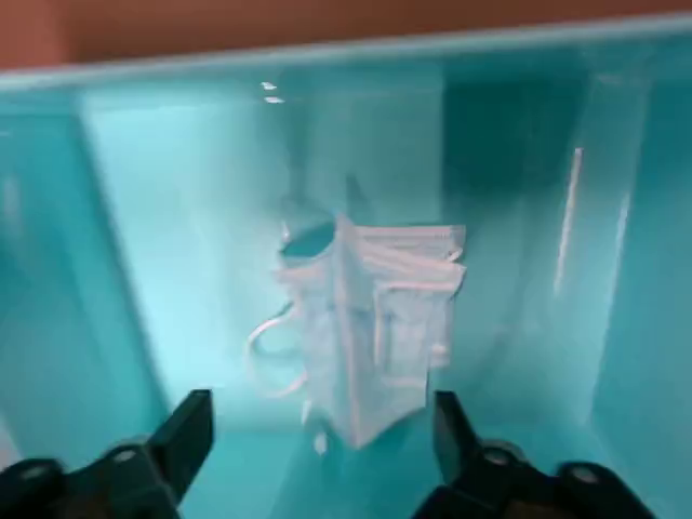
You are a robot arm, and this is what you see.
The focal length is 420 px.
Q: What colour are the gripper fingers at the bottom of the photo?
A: The gripper fingers are black.
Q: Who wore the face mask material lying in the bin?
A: Can't tell from the photo.
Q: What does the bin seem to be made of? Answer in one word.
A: Plastic
Q: distance left right from fingers to the spot @ (x=362, y=323)?
A: right: 1.5 centimetres
